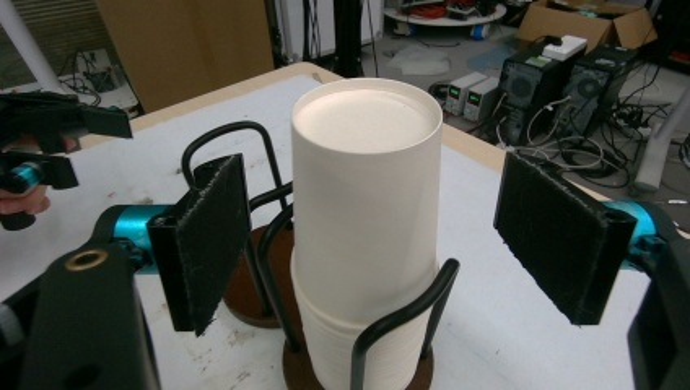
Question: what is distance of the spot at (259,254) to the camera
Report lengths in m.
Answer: ~0.183 m

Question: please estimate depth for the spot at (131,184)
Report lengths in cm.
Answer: ~42.5 cm

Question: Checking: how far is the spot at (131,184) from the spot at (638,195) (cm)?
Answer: ~166.3 cm

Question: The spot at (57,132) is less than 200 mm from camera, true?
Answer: No

